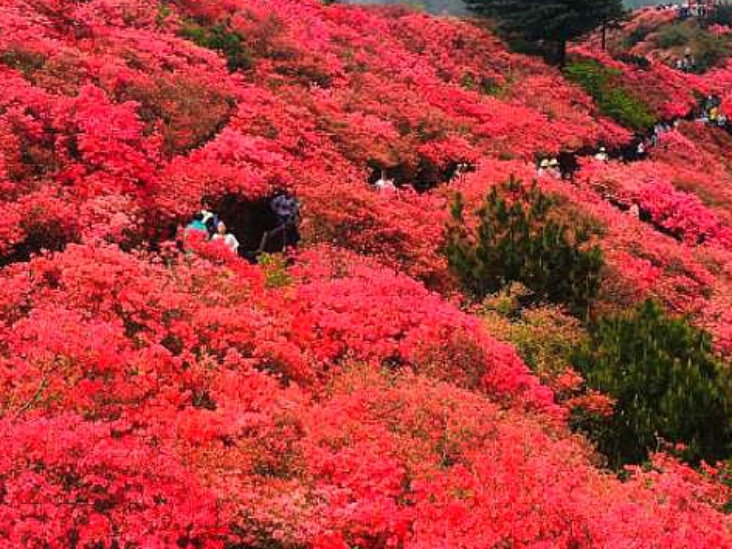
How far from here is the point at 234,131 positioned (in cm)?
1602

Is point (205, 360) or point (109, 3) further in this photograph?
point (109, 3)

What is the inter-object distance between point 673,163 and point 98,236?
83.3ft

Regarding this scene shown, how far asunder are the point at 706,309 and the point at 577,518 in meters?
11.1

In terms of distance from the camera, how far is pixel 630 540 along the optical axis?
7.07m

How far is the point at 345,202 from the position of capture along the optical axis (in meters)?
14.6

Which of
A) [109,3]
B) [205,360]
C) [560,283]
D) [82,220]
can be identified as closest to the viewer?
[205,360]

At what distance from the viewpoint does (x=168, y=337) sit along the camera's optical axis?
9.44 m

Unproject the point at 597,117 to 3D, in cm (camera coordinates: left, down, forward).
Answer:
(-1060, -723, 3177)

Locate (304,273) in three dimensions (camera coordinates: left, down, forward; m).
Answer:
(1.14, -0.02, 12.58)

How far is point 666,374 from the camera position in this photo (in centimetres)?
1168

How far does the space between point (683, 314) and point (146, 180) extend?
12.2 m

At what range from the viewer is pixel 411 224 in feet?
51.1

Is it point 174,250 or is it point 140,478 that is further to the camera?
point 174,250

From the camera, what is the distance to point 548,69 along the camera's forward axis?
1369 inches

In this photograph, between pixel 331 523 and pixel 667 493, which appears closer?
pixel 331 523

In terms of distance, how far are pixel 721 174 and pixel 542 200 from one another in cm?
1858

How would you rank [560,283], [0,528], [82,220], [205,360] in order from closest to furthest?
[0,528], [205,360], [82,220], [560,283]

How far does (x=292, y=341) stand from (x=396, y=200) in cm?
723

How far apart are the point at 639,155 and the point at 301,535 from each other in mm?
27301

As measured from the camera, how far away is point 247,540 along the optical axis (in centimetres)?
650

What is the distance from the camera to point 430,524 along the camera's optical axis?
22.0 ft

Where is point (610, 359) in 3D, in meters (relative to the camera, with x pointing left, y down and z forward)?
(-4.26, 1.48, 12.15)
